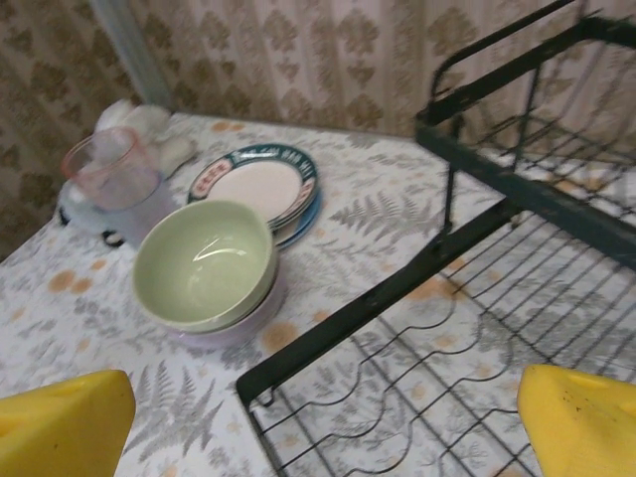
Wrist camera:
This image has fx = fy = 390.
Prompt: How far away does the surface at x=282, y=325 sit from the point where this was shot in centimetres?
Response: About 45.6 cm.

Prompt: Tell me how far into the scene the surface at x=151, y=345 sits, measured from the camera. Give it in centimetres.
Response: About 46.8 cm.

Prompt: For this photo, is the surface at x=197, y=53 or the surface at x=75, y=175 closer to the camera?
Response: The surface at x=75, y=175.

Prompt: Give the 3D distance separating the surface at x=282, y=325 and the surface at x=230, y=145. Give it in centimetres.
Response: About 41.3 cm.

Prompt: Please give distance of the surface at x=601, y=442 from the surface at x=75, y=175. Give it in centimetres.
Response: About 46.0 cm.

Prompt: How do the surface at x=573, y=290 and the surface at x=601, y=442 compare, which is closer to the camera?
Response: The surface at x=601, y=442.

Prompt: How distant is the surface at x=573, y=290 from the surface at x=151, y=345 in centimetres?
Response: About 49.2 cm.

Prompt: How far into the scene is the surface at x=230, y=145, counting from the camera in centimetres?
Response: About 73.4 cm.

